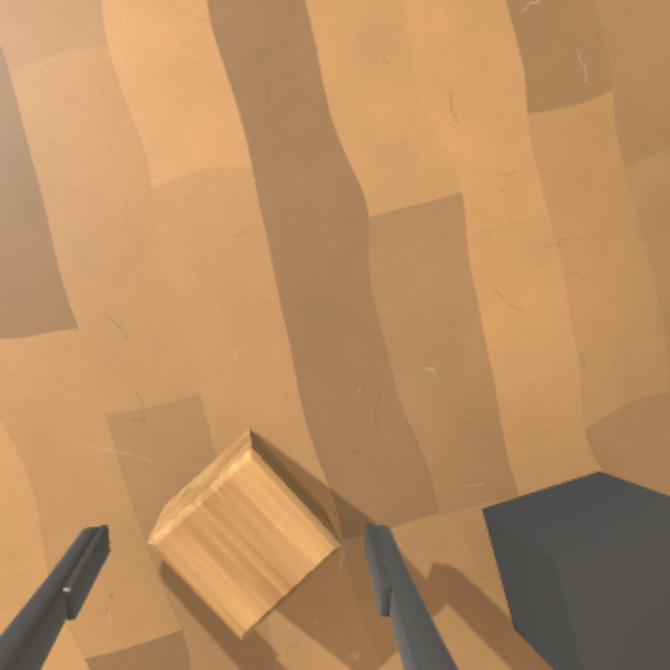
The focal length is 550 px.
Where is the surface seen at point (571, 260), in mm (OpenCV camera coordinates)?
(62, -19, 152)

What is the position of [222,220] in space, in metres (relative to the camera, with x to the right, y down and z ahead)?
(-0.028, -0.028, 0.137)

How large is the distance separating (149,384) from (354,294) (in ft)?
0.18

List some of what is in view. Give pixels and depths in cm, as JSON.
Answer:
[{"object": "block", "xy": [245, 535], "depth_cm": 10.9}]

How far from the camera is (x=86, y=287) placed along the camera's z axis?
131mm

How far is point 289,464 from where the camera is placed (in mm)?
139

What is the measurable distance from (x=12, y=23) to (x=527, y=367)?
5.99 inches

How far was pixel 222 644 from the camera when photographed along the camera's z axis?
13.5 centimetres

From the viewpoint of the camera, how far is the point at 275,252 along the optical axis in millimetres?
139

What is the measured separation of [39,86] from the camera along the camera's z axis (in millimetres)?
130

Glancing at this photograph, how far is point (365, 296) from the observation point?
0.14 meters

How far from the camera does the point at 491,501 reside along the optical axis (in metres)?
0.15

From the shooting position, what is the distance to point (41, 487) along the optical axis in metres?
0.13
